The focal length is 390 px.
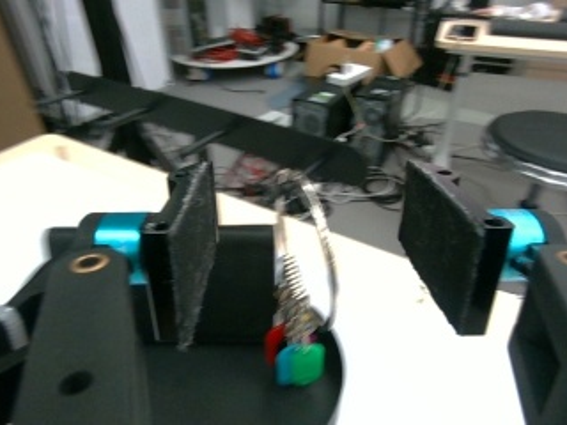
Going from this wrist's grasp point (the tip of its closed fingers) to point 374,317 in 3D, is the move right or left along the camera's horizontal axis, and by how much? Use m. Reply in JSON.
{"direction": "right", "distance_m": 0.074}

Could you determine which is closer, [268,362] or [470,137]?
[268,362]

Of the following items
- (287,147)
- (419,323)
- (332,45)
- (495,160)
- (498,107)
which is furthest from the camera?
(332,45)

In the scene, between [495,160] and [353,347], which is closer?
[353,347]

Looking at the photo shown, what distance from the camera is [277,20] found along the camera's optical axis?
3081mm

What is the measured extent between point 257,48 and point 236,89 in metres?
0.441

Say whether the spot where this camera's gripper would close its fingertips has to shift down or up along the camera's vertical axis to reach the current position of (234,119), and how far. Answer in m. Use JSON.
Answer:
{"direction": "up", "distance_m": 0.064}

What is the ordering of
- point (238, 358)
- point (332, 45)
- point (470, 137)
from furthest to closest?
point (332, 45) → point (470, 137) → point (238, 358)

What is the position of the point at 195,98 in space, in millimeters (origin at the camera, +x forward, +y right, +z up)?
(2470, -566, 738)

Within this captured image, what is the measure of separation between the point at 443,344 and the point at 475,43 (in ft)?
3.368

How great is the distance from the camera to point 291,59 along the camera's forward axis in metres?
3.090

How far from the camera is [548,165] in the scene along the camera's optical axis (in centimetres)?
79.2

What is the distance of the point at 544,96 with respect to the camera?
4.784 ft

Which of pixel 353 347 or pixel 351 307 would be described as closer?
pixel 353 347

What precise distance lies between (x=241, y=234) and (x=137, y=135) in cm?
119.1

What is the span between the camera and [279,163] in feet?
0.733

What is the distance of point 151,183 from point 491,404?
18.35 inches

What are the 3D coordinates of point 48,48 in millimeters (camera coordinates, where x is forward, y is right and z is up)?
(1074, -667, 466)

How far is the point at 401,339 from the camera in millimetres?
325

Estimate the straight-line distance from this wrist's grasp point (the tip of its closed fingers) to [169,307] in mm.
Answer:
45

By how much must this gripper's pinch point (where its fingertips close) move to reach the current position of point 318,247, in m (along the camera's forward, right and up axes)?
(0.320, 0.031, -0.030)

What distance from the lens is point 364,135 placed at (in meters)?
1.638

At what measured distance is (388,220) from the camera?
153.0 centimetres

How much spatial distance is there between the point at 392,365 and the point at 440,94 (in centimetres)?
254.1

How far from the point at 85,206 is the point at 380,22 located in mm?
2969

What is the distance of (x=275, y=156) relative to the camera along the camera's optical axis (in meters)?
0.224

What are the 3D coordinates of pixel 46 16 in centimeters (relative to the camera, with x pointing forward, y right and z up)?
(105.0, -65.8, 54.5)
